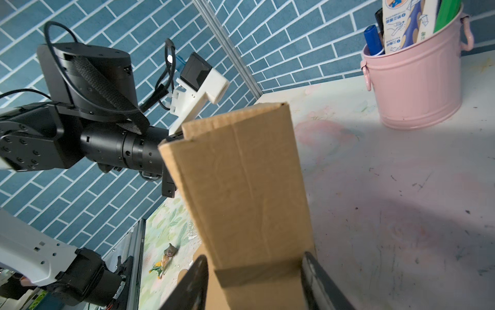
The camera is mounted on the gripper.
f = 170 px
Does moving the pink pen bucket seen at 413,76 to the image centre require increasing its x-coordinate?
no
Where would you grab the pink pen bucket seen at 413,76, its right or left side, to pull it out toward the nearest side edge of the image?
right
